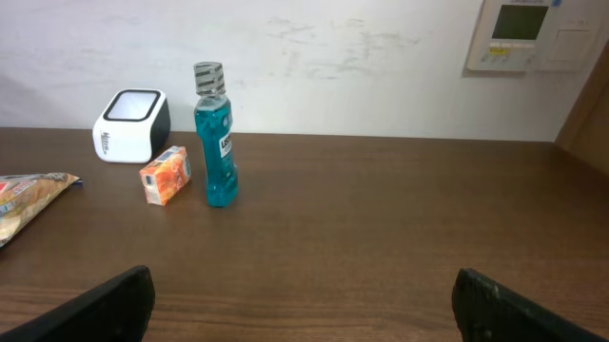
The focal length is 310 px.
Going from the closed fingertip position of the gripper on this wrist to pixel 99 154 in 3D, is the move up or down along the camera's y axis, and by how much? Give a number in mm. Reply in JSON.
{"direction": "up", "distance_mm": 60}

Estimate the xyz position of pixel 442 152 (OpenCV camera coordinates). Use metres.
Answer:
(0.268, -0.033, 0.585)

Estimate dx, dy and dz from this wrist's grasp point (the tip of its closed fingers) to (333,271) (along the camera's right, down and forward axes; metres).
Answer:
(0.033, 0.070, 0.224)

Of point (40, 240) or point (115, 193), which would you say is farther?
point (115, 193)

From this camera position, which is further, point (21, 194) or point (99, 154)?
point (99, 154)

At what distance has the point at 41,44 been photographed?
53.8 cm

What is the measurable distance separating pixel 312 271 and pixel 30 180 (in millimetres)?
363

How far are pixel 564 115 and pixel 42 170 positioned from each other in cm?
95.7

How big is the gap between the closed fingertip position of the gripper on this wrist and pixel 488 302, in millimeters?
51

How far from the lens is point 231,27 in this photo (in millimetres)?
528

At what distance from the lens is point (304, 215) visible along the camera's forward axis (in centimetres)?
40.1

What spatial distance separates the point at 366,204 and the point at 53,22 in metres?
0.60

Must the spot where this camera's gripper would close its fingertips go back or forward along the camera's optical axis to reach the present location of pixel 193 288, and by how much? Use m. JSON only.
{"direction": "forward", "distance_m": 0.199}

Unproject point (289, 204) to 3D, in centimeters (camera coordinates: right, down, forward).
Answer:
(-1.6, 4.7, 41.9)

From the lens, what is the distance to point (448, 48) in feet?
1.81

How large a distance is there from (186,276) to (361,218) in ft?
0.72

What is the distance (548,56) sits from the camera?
56.0cm

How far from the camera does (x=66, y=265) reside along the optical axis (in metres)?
0.31

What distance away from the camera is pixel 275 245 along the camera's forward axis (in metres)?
0.35

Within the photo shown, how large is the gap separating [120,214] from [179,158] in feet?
0.33

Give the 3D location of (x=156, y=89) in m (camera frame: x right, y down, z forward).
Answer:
(-0.275, -0.152, 0.582)

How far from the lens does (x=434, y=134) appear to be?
640mm

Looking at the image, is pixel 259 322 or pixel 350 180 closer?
pixel 259 322

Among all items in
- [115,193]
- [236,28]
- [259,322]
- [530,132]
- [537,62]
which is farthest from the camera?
[530,132]

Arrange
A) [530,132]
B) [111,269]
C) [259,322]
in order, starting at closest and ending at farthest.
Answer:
[259,322] → [111,269] → [530,132]

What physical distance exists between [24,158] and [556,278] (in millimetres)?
757

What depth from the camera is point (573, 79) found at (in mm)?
586
